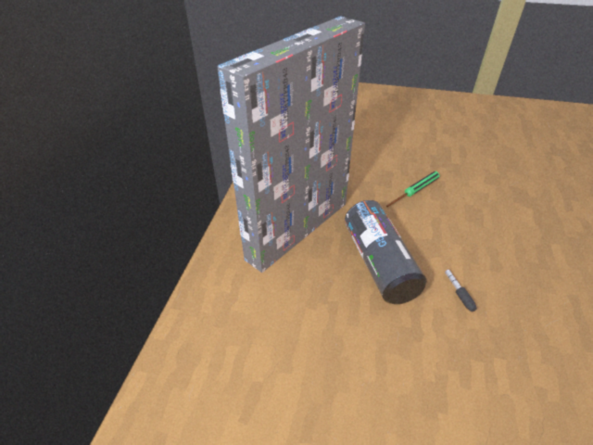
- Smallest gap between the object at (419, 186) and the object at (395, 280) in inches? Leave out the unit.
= 1.5
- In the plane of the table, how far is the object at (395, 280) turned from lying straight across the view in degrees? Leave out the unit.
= 75
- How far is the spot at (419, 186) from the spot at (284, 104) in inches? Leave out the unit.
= 11.9
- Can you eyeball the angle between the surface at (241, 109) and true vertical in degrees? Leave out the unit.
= 0
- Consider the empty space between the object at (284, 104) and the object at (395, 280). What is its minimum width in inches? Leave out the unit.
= 1.2
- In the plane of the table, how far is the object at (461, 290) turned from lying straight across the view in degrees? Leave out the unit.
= 75
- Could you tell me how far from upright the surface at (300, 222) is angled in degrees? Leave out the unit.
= 0
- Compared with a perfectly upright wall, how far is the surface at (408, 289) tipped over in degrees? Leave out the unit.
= 0
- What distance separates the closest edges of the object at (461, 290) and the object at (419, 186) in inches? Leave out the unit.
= 5.1
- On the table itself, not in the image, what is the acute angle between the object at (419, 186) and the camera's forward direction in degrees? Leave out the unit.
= 50
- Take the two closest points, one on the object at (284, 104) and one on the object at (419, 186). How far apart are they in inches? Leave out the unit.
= 2.3
